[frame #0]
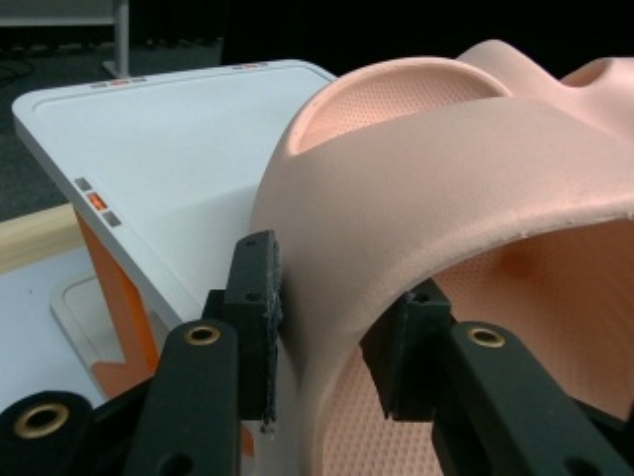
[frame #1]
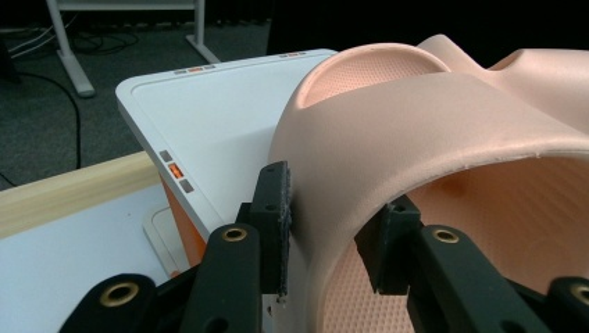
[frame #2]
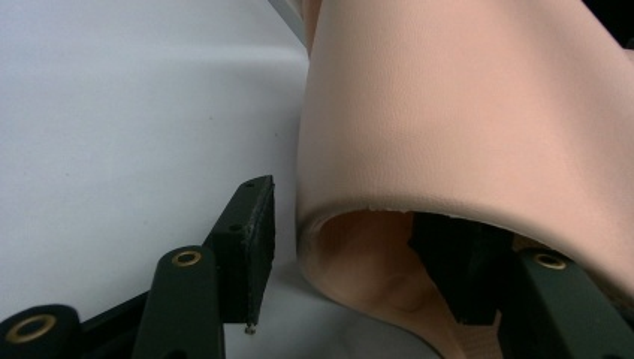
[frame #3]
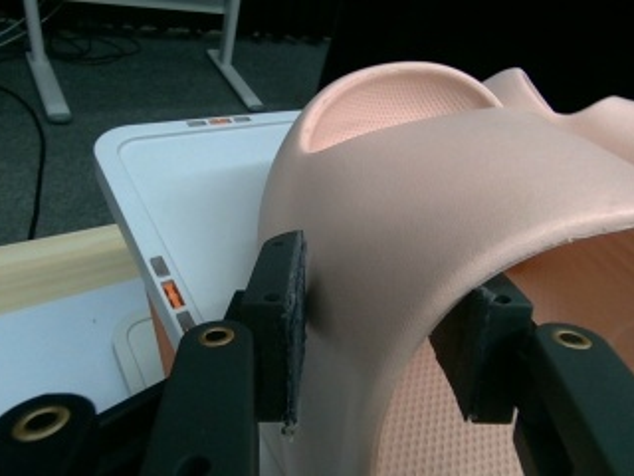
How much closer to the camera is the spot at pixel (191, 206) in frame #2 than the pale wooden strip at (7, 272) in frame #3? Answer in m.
0.223 m
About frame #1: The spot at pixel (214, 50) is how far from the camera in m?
Roughly 2.072 m
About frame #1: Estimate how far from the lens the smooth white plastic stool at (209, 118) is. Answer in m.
Roughly 0.212 m
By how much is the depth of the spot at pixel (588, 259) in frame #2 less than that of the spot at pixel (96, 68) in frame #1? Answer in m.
1.555 m
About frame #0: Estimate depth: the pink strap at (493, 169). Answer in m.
Roughly 0.083 m
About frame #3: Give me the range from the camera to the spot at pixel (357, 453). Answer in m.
Roughly 0.078 m
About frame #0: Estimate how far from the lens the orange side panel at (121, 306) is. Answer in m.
Roughly 0.191 m
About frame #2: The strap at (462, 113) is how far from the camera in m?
Roughly 0.064 m
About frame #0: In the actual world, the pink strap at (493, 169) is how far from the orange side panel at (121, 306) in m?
Roughly 0.170 m
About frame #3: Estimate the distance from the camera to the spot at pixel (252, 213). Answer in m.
Roughly 0.195 m
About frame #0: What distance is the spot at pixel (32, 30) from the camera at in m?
Roughly 1.871 m
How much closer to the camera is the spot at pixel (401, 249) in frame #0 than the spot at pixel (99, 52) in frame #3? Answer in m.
1.772 m
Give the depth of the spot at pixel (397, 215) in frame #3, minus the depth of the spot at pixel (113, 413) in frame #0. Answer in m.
0.026 m
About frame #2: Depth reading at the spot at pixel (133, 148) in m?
Roughly 0.130 m
